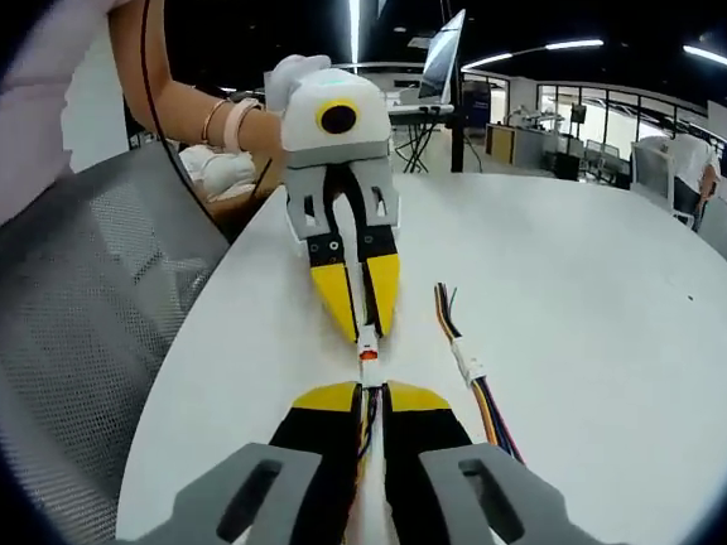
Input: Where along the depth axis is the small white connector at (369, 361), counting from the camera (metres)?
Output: 0.14 metres.
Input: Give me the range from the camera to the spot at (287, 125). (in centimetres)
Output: 15 centimetres.
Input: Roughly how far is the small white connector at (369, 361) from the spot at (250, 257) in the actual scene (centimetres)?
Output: 20 centimetres.
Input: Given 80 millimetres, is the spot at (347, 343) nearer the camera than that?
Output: No.
